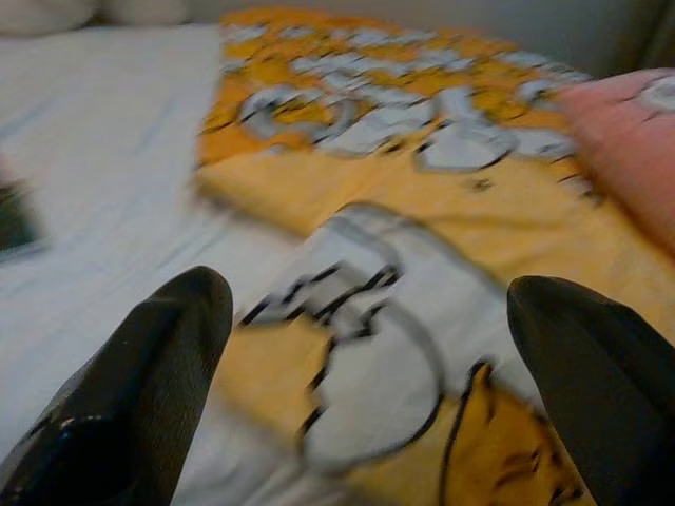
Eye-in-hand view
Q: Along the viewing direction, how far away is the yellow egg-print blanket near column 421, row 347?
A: 12.4 inches
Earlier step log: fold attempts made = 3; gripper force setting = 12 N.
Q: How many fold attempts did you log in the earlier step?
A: 3 fold attempts
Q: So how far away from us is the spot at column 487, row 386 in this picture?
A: 12.5 inches
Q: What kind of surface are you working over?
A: A bed with a white sheet
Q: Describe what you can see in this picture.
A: Two dark gripper fingers are held over a yellow, orange and white cartoon-print cloth spread on a white sheet, with a pink item at the right.
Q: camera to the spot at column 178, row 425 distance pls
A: 2.8 inches
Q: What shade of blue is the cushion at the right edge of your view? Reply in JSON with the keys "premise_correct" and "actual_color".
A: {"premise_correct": false, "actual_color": "pink"}
